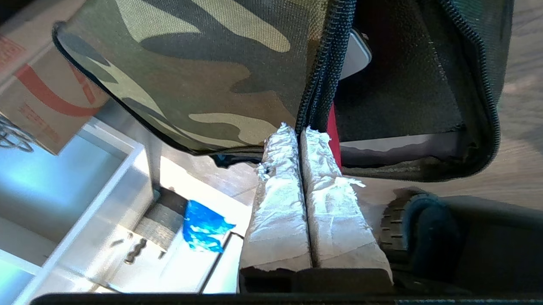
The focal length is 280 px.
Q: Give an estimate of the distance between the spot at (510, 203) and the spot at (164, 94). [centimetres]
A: 47.3 centimetres
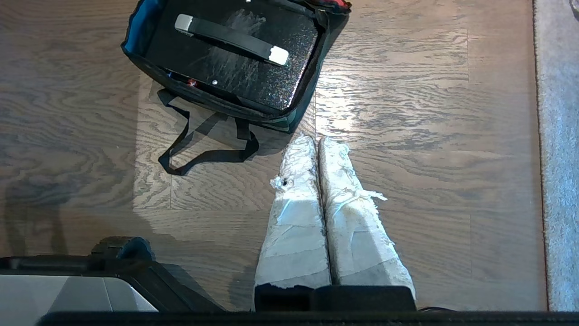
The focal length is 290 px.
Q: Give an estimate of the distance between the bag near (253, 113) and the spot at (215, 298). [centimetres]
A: 37.7 centimetres
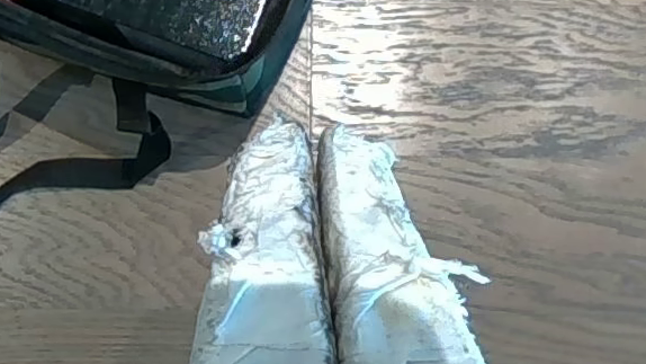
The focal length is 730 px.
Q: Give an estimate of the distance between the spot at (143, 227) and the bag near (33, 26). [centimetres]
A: 19.6 centimetres
